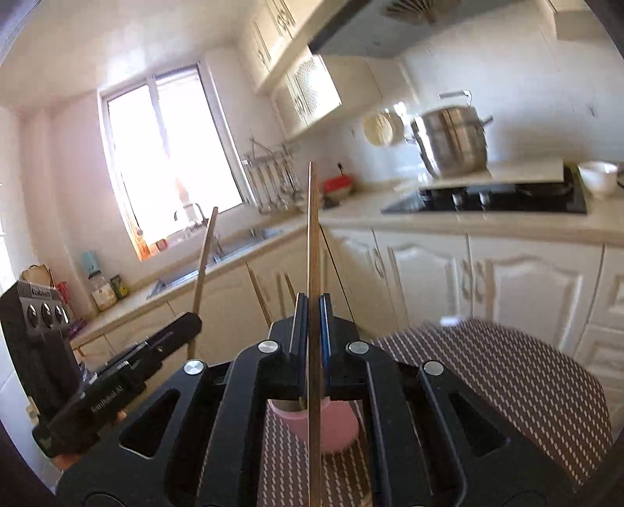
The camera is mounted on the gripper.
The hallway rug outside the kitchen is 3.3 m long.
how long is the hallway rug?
The hallway rug is 3.3 m long.
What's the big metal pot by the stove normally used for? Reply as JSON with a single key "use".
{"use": "cooking food such as soups or stews"}
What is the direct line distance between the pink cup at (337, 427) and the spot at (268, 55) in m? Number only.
1.74
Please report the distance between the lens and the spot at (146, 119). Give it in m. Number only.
1.32
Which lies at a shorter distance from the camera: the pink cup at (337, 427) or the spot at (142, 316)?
pink cup at (337, 427)
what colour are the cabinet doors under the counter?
white / cream
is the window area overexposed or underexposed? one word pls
Overexposed
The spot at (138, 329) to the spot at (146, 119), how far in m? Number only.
1.48
